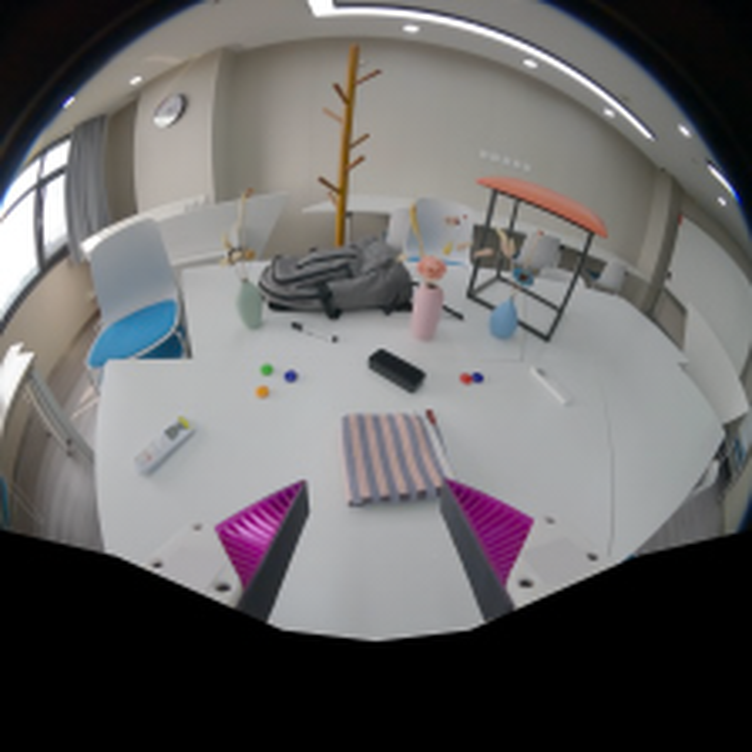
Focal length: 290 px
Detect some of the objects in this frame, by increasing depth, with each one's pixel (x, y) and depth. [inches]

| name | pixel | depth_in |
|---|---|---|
| white remote control | [172, 438] | 18.5 |
| striped cloth | [397, 458] | 19.7 |
| black case | [384, 364] | 26.0 |
| white remote control | [542, 377] | 27.7 |
| green vase | [250, 300] | 27.8 |
| pink vase | [428, 300] | 27.9 |
| blue vase | [501, 320] | 31.5 |
| gray backpack | [367, 273] | 32.1 |
| blue white chair | [444, 229] | 62.7 |
| blue white chair | [612, 276] | 88.6 |

